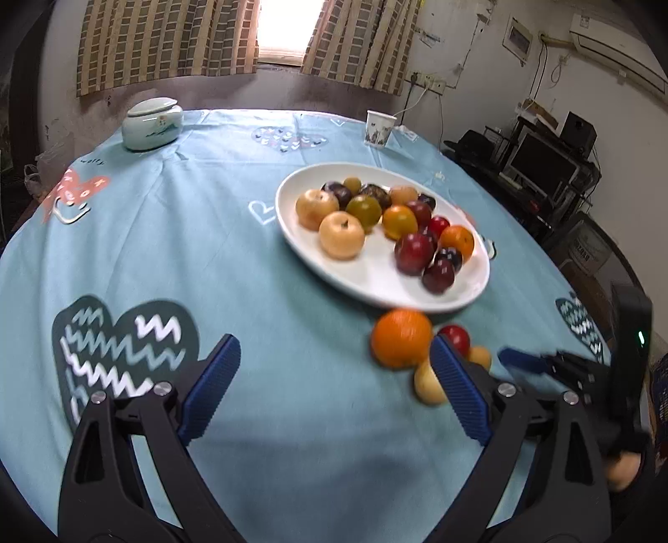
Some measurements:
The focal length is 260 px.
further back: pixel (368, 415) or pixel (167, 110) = Pixel (167, 110)
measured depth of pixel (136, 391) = 4.6 inches
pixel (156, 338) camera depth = 5.9 inches
